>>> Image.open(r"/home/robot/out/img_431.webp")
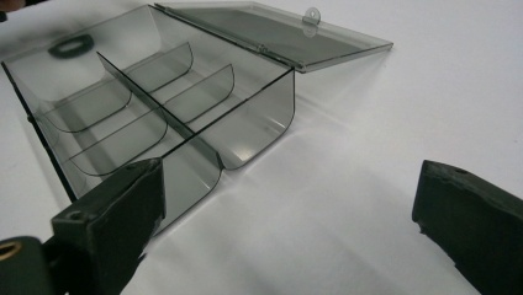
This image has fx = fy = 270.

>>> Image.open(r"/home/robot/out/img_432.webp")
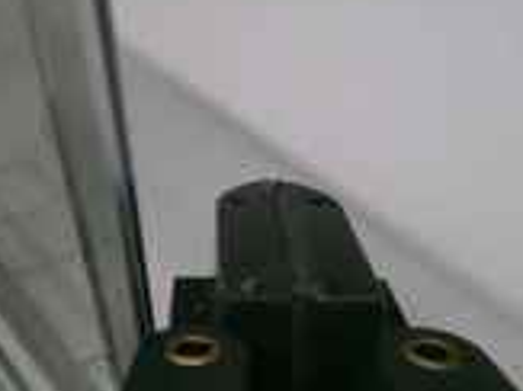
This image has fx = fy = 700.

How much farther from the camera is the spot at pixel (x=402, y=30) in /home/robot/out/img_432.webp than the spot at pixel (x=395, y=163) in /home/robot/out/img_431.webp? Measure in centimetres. 11 cm
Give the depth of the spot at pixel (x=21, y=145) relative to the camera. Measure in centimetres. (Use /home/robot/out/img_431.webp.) 20 cm
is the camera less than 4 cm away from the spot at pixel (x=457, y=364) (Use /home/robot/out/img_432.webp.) no
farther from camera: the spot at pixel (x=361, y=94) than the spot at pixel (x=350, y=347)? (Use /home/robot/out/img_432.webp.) yes
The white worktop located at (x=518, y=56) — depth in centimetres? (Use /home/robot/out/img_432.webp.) 25 cm
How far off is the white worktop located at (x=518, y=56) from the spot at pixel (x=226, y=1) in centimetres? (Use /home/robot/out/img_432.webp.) 12 cm
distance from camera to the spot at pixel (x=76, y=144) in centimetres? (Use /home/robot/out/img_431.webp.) 19 cm
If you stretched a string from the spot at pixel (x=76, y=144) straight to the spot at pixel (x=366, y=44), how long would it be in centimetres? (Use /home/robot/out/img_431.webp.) 25 cm
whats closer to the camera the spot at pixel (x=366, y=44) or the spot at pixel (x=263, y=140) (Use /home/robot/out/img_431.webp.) the spot at pixel (x=263, y=140)
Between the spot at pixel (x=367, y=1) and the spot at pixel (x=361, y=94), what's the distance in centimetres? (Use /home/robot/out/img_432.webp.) 5 cm
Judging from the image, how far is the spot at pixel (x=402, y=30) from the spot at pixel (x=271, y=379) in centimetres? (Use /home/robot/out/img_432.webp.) 21 cm
